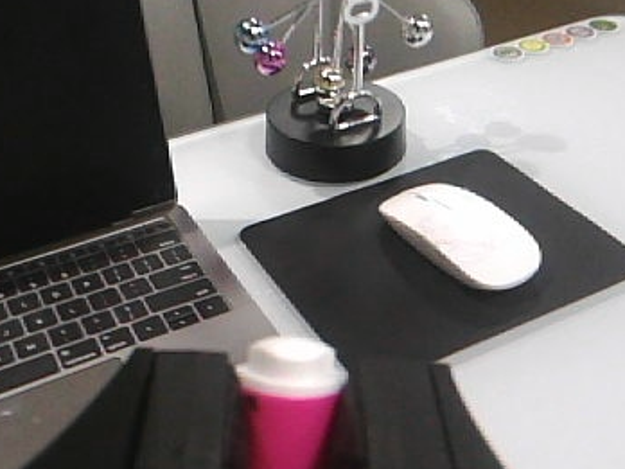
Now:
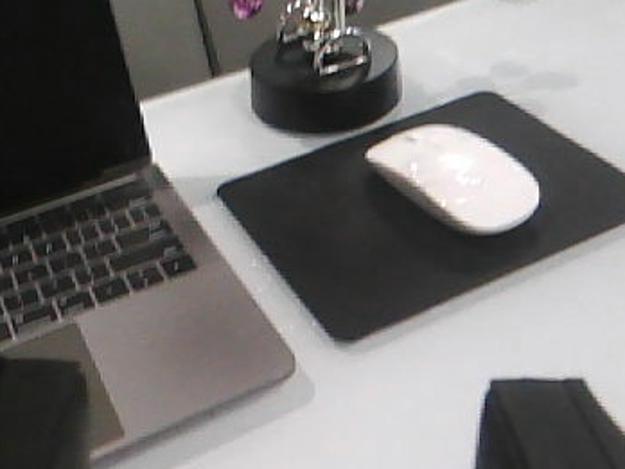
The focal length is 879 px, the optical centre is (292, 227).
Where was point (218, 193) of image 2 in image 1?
[240, 236]
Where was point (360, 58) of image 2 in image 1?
[371, 115]
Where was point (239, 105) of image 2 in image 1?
[254, 149]
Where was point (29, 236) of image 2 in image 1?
[67, 273]
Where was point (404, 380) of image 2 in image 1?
hidden
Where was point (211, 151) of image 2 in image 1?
[230, 194]
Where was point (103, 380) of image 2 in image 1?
hidden
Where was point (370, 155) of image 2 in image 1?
[384, 210]
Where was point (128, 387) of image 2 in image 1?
hidden
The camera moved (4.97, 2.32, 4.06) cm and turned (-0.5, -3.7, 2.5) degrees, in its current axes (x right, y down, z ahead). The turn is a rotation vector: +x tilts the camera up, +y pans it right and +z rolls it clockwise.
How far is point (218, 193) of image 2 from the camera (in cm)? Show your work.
Same point in image 1: (240, 236)
Lens distortion: small
Without the rotation = (240, 236) rotated by (0.5, 3.7, -2.5) degrees = (297, 229)
Parallax in x = 297 - 218 = 79 px
Pixels from centre = 297 - 292 = 5 px
Depth = (focal length * move right - pixels from centre * move ahead) / parallax = (879 * 4.97 - 5 * 4.06) / 79 = (4368.63 - 20.3) / 79 = 4348.33 / 79 = 55.0 cm
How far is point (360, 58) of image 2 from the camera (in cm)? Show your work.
Same point in image 1: (371, 115)
Lens distortion: small
Without the rotation = (371, 115) rotated by (0.5, 3.7, -2.5) degrees = (424, 102)
Parallax in x = 424 - 360 = 64 px
Pixels from centre = 424 - 292 = 132 px
Depth = (focal length * move right - pixels from centre * move ahead) / parallax = (879 * 4.97 - 132 * 4.06) / 64 = (4368.63 - 535.92) / 64 = 3832.71 / 64 = 59.9 cm
